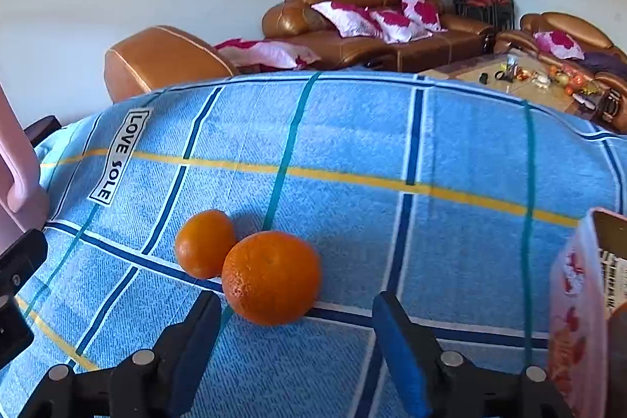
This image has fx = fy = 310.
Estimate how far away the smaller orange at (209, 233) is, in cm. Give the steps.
Actual size ~ 3.9 cm
Edge pixels: (188, 273), (221, 211)
Size in the image = sqrt((221 - 188)**2 + (273 - 211)**2) = 70 px
Distance from the camera = focal length * actual size / size in the image = 310 * 3.9 / 70 = 17.3 cm
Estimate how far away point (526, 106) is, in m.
0.154
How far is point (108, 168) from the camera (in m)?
0.237
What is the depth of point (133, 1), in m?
1.405
